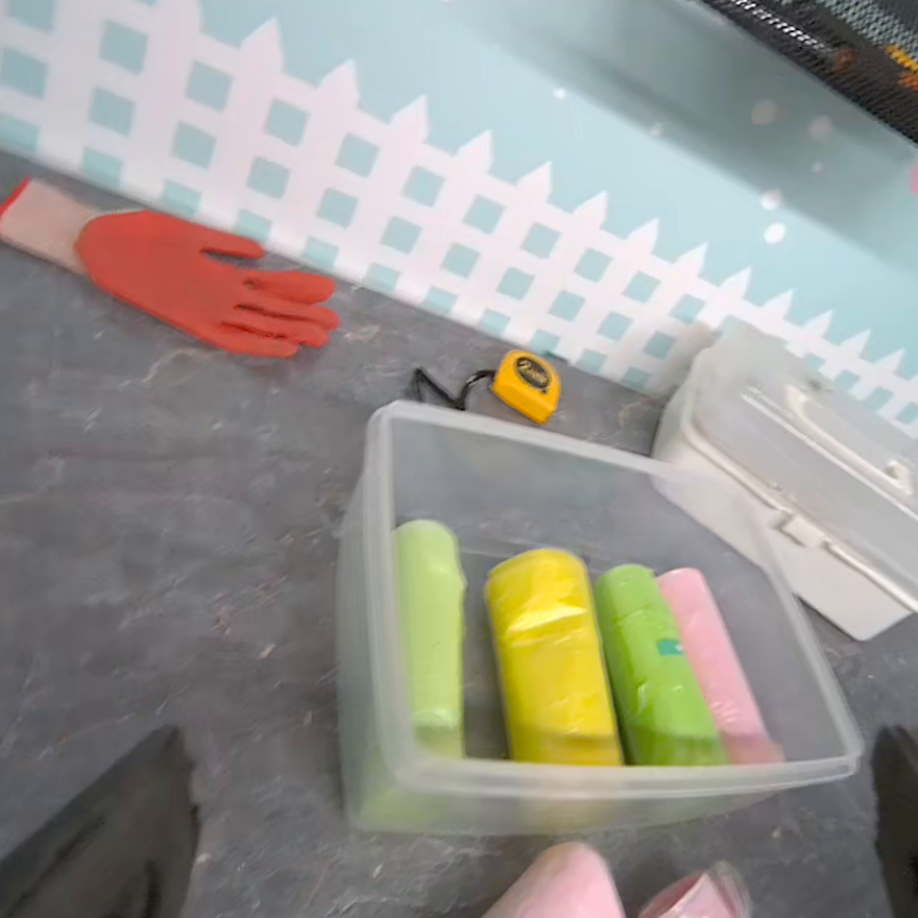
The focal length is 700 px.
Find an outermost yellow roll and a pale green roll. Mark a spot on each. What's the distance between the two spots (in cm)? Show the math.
Outermost yellow roll: at (553, 693), depth ≈ 37.5 cm
Pale green roll: at (428, 549), depth ≈ 39.9 cm
Gap across the image ≈ 9.7 cm
Depth gap = 39.9 - 37.5 = 2.4 cm
Total distance = sqrt(gap across the image^2 + depth gap^2) = sqrt(9.7^2 + 2.4^2) = 10.0 cm
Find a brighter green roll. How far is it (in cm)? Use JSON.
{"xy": [657, 697], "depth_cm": 42.1}
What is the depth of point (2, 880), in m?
0.07
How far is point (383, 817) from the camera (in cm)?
31.5
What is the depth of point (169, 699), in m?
0.33
